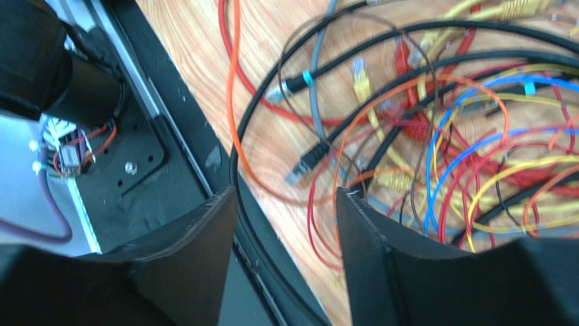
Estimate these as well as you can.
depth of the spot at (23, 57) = 8 inches
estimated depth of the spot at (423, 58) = 8 inches
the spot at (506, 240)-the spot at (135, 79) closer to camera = the spot at (506, 240)
